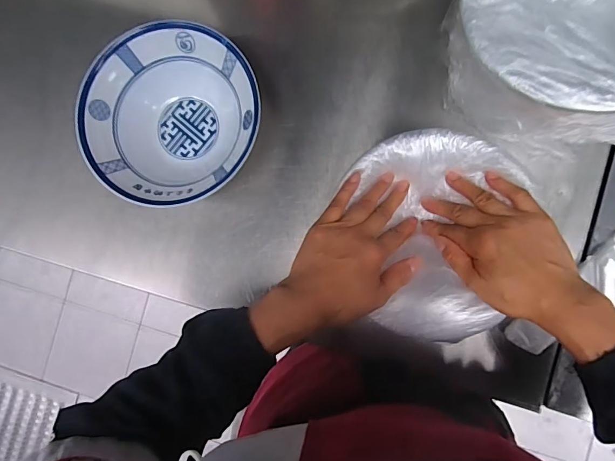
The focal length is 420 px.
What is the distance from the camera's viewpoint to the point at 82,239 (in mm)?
548

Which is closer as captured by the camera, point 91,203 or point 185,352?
point 185,352

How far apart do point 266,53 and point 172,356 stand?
0.382m

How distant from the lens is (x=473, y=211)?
41.5 cm

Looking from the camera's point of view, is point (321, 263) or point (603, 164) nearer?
point (321, 263)

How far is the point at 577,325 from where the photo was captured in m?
0.344

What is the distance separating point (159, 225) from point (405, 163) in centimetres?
31.3

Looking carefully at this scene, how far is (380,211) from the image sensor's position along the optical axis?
438 mm

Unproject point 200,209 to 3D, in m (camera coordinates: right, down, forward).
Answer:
(-0.136, -0.027, 0.532)

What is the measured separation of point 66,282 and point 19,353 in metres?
0.302

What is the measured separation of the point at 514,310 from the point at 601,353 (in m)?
0.069

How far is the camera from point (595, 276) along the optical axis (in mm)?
455

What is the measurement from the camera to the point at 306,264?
15.63 inches

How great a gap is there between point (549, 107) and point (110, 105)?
1.493 feet

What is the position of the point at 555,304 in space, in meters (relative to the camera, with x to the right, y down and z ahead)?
(0.210, 0.063, 0.357)

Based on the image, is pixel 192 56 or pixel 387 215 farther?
pixel 192 56

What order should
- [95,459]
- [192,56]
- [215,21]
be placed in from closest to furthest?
[95,459] < [192,56] < [215,21]

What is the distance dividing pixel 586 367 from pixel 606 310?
0.051 m

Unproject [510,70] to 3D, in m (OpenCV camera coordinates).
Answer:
(0.154, -0.121, 0.322)

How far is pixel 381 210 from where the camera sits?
43.9 cm

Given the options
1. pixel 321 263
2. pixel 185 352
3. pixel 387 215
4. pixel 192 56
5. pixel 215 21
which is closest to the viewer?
pixel 185 352

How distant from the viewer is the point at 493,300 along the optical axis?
38.5 cm

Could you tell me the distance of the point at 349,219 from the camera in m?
0.423
